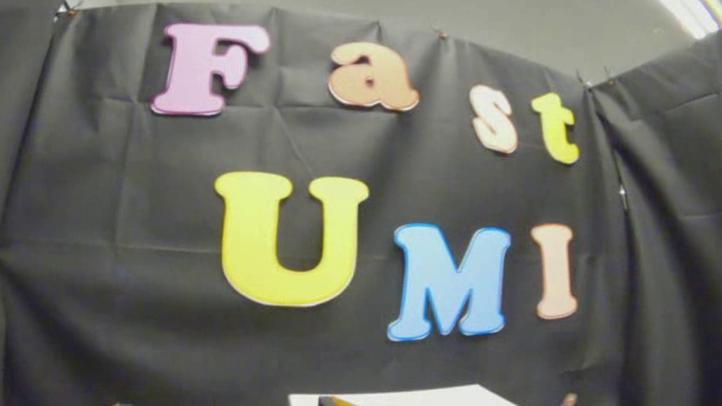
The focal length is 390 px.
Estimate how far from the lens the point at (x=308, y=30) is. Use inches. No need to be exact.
40in.
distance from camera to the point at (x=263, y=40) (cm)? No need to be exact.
96cm.
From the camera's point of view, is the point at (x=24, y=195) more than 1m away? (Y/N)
N.
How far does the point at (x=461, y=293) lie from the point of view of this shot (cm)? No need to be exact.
95cm.
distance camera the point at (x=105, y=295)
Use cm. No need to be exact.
62cm.
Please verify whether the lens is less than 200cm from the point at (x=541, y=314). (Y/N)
Y.
